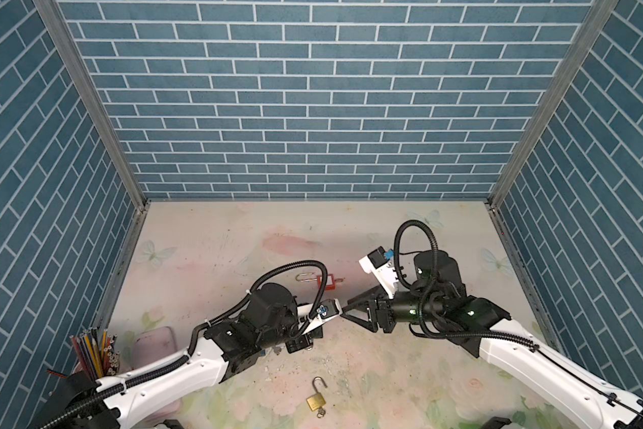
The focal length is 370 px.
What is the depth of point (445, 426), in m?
0.807
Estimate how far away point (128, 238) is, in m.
1.194
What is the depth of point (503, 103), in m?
1.014
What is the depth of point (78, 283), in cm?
93.4
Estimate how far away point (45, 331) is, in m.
0.810
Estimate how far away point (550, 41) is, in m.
0.885
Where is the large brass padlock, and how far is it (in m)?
(316, 402), 0.842 m
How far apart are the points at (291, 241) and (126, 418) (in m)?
0.736
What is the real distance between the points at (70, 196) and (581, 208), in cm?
122.7
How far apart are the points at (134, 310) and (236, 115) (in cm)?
58.9
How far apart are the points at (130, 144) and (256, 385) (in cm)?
77.7
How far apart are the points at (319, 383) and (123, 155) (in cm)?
85.4
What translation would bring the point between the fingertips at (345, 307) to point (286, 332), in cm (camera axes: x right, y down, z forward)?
-11.5, 3.6, -5.1
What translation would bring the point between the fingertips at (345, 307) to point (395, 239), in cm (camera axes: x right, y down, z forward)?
7.9, -13.7, -9.2
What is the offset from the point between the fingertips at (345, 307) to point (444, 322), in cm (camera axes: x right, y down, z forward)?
14.0, -0.6, -15.1
